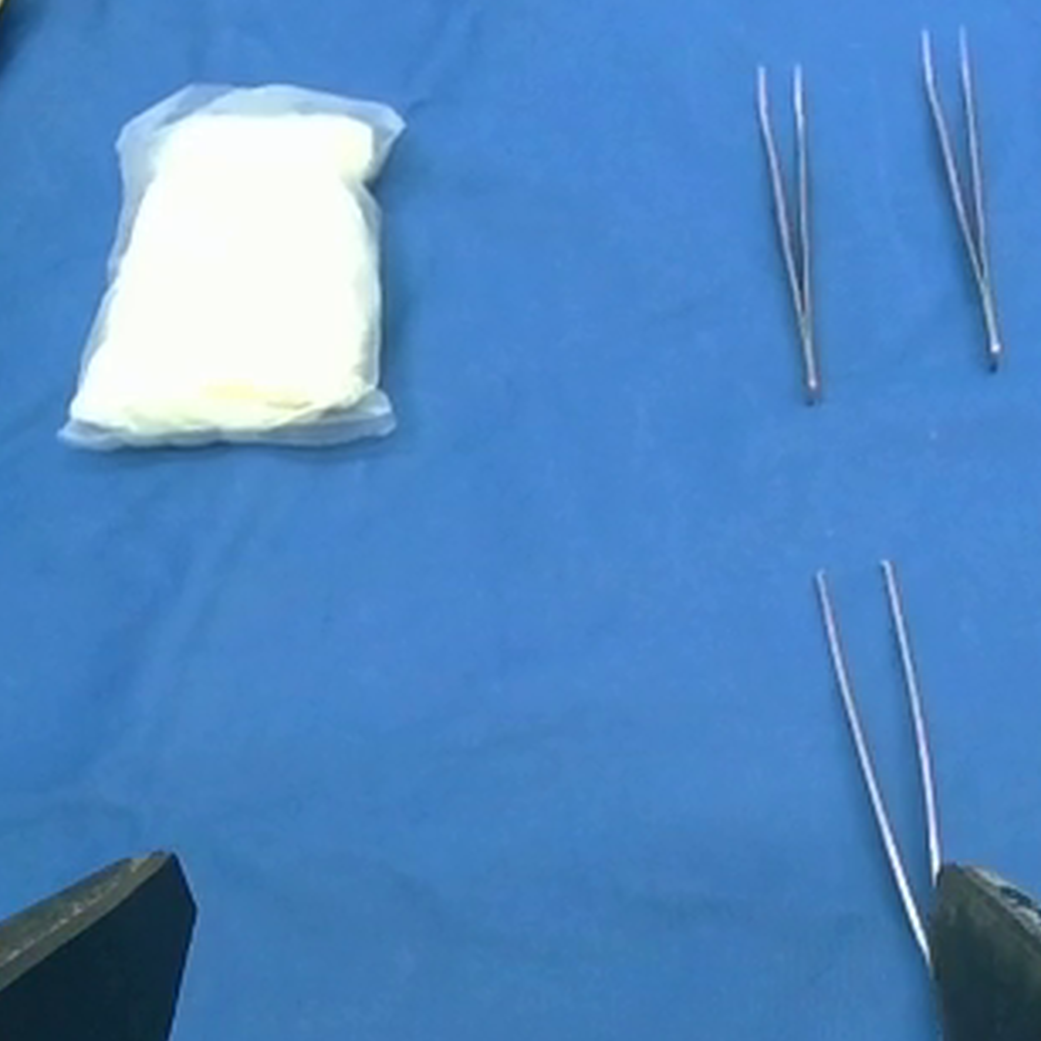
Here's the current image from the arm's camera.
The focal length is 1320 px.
A gripper closing on the gauze pack at pixel <241, 305> needs an opening of about 8 cm.
